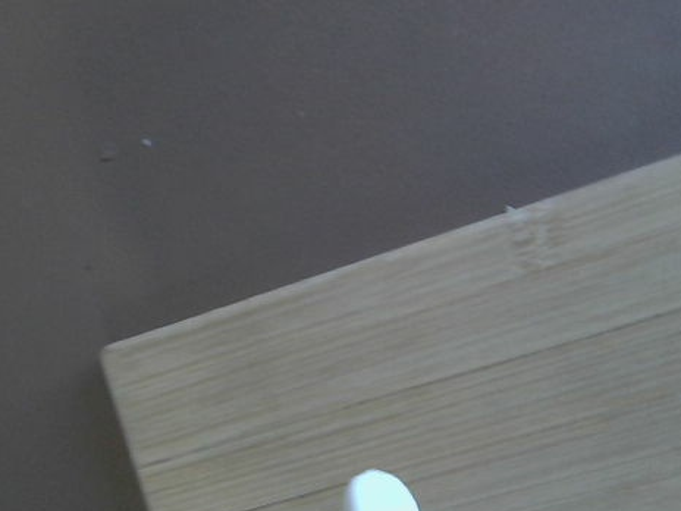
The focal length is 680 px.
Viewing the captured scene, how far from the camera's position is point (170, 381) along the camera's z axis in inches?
8.56

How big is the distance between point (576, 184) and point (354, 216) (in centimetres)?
7.1

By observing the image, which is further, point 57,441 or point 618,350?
point 57,441

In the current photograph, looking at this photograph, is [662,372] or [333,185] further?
[333,185]

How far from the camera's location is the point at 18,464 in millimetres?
242

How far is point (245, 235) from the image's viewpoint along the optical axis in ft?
0.762

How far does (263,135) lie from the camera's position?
9.14 inches

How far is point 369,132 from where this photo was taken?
0.746ft

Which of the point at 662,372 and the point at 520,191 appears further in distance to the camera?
the point at 520,191

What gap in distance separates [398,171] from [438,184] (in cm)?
1.4

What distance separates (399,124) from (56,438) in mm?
164

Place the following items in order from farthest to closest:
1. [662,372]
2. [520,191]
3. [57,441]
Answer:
[57,441]
[520,191]
[662,372]

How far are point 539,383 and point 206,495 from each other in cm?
11.0

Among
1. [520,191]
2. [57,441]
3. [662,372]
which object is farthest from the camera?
[57,441]

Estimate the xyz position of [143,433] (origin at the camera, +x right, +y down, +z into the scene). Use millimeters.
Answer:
(-64, 58, 218)

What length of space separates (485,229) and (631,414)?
6.8cm

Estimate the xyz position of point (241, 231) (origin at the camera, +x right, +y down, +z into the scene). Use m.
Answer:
(-0.034, -0.008, 0.232)

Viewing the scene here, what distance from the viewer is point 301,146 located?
0.230 m

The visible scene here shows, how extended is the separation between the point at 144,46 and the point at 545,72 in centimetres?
13.7

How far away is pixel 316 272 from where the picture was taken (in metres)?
0.228

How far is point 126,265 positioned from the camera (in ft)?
0.781

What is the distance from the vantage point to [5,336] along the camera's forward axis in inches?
9.62

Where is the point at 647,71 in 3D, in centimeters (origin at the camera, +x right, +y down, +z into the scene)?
(9.6, -5.8, 21.5)
